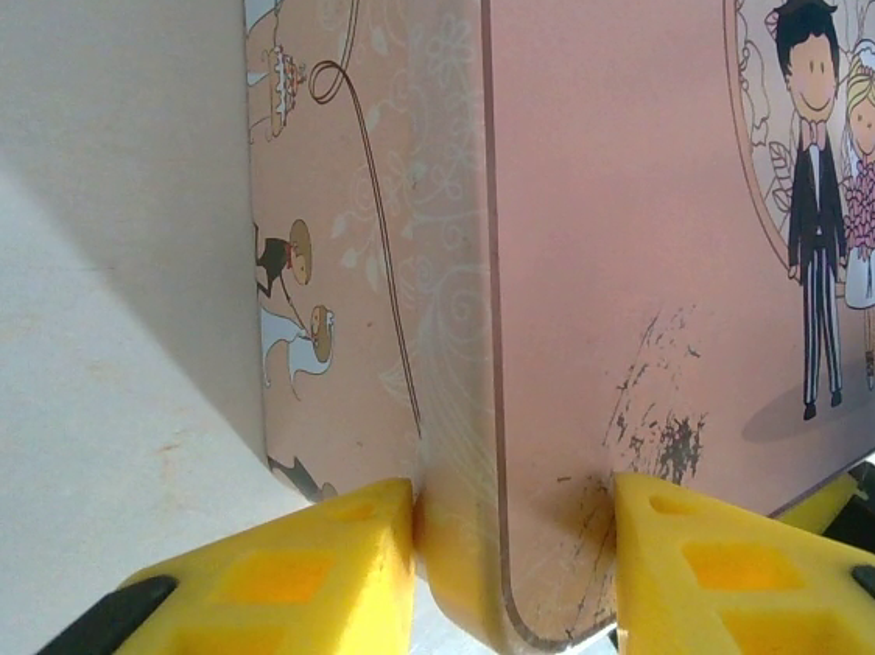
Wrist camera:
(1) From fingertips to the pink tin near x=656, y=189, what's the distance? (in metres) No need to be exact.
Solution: About 0.06 m.
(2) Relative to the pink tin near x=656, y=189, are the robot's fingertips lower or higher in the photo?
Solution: Lower.
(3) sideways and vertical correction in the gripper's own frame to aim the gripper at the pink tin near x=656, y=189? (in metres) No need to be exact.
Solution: 0.02 m right; 0.04 m up.
